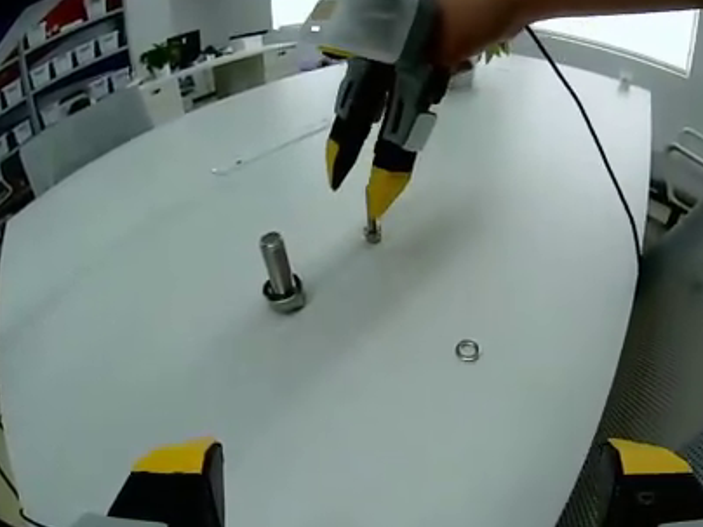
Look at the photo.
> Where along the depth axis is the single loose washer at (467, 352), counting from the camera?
Looks like 25.2 centimeters.
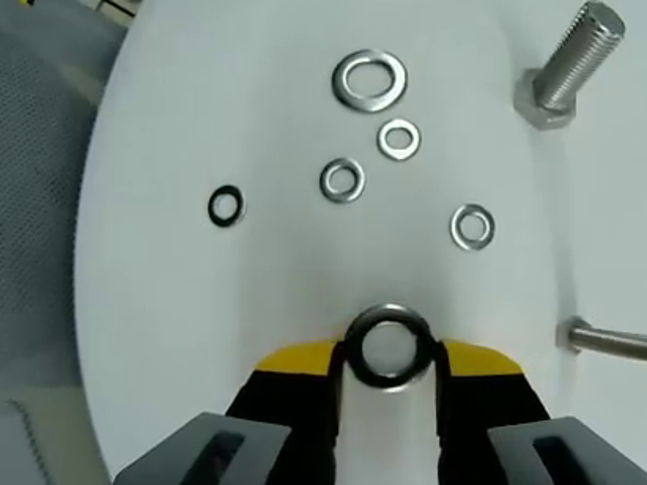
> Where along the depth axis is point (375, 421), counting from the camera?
Looks like 12.1 centimeters.
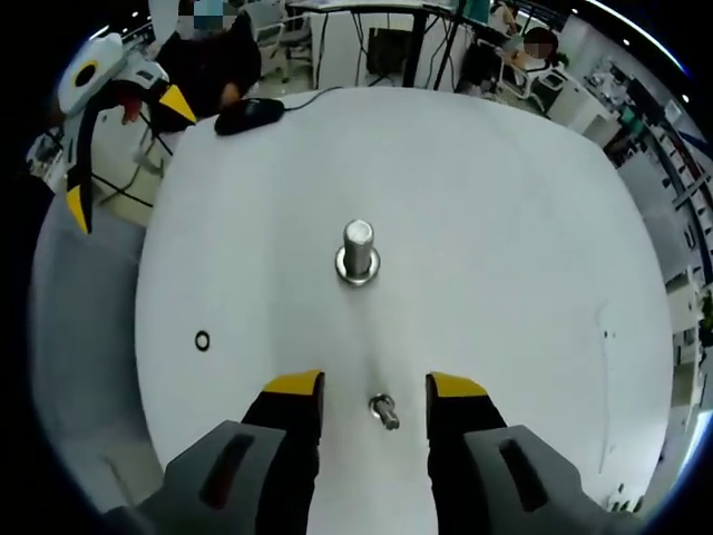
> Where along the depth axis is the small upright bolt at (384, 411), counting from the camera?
Looks like 12.6 centimeters.
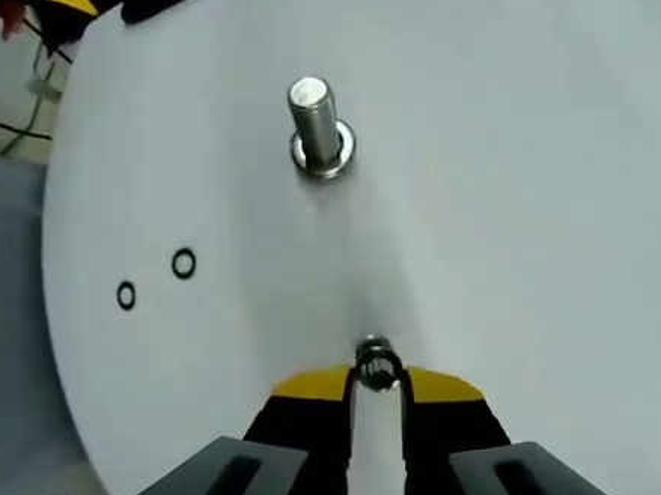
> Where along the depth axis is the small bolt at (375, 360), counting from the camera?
Looks like 12.4 centimeters.
